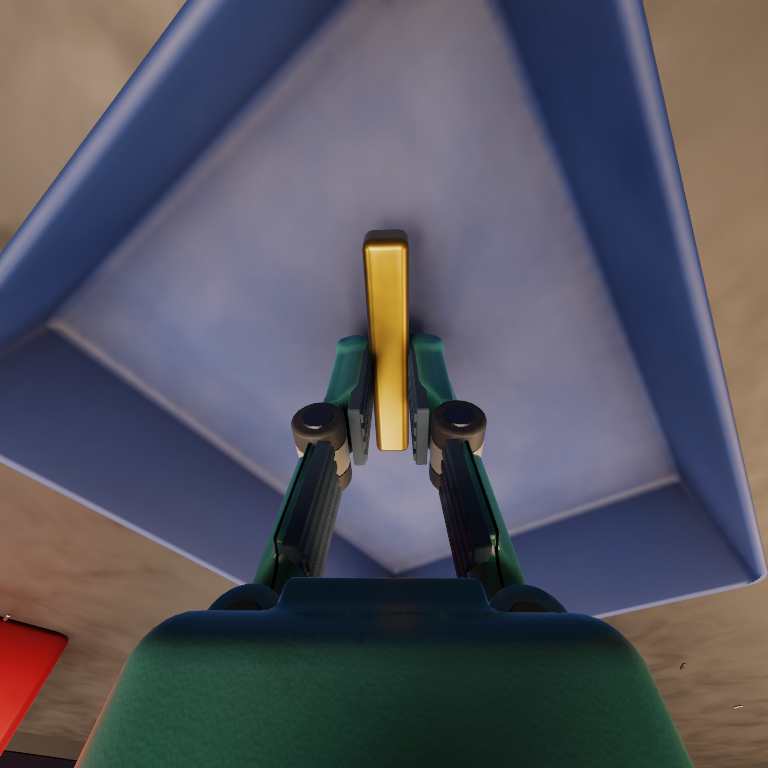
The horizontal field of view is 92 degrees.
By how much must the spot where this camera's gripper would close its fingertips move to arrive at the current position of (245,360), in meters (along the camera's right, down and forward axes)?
(-0.064, -0.010, 0.028)

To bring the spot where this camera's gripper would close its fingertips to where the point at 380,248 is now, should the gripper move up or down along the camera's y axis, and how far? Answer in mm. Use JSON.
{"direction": "up", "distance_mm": 39}

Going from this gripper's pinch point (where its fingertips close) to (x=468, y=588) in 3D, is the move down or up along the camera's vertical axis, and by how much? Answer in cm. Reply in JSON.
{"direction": "down", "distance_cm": 3.2}

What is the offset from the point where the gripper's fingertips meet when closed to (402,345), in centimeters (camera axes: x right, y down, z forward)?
(0.4, -1.3, -0.9)

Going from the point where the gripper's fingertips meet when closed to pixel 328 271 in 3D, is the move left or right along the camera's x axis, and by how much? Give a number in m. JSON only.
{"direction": "left", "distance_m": 0.023}

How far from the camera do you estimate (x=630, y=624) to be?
0.332 meters

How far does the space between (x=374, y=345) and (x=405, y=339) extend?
1.1 centimetres

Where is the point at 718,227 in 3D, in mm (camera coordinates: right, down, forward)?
(118, -55, 131)

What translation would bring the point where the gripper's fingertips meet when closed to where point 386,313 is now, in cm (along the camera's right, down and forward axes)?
(-0.1, -2.3, -1.6)

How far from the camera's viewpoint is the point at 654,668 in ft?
1.303

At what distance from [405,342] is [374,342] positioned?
0.035 ft

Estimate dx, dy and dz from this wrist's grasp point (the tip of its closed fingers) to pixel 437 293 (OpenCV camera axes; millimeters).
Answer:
(18, -35, 7)

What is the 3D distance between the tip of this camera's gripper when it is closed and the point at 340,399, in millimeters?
30

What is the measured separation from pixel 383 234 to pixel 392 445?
8.5cm

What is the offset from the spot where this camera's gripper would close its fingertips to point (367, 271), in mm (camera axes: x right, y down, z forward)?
(-7, -34, -24)

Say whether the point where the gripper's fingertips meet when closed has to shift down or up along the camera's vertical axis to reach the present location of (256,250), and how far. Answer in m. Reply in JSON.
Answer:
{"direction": "up", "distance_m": 0.048}

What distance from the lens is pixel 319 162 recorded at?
0.388ft

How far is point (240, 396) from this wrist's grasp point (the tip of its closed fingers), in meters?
0.082

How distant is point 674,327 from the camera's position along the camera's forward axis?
0.101 metres

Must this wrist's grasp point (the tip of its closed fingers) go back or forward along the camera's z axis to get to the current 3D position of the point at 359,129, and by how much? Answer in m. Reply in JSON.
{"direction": "back", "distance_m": 0.024}
